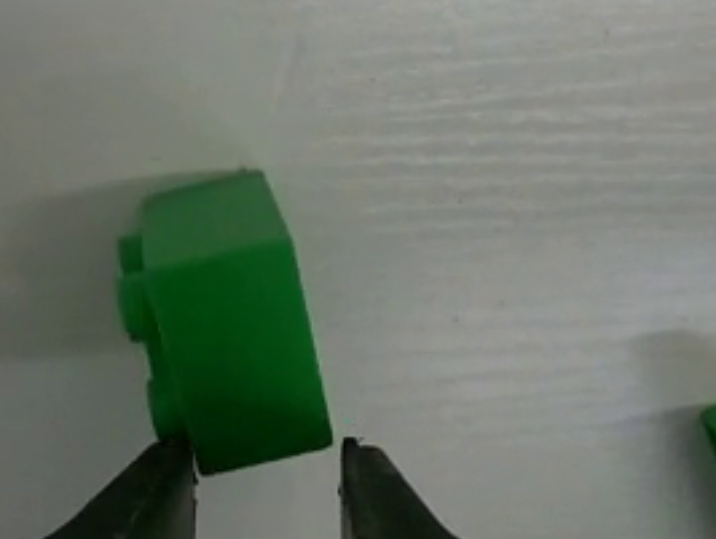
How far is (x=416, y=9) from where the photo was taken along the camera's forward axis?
0.156 m

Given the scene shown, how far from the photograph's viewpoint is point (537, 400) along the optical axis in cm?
18.4

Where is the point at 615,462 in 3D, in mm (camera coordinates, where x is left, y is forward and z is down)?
(-47, 192, 35)

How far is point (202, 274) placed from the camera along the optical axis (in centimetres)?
13.1

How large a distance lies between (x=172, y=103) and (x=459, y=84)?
0.043 metres

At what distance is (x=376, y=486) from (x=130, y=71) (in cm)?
7.0

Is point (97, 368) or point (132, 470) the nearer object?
point (132, 470)

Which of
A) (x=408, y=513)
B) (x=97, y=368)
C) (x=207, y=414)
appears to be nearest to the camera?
(x=408, y=513)

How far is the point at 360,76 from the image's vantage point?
158 mm

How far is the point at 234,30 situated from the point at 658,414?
0.101 m

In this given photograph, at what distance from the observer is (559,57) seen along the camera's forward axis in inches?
6.41

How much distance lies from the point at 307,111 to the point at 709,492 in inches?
4.22

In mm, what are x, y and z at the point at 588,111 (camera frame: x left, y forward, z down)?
(-36, 167, -24)

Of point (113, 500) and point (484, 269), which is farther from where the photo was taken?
point (484, 269)

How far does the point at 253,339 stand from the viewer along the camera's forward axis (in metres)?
0.135

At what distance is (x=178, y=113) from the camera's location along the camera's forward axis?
0.154 m

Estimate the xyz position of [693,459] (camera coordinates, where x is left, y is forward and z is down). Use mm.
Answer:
(-62, 196, 35)

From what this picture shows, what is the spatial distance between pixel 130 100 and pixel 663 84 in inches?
3.24

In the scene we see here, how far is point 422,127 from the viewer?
0.533 ft

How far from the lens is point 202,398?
0.446ft

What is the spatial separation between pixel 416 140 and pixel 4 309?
69mm

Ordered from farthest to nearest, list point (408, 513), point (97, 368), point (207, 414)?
point (97, 368) > point (207, 414) > point (408, 513)

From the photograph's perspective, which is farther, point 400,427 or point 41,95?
point 400,427
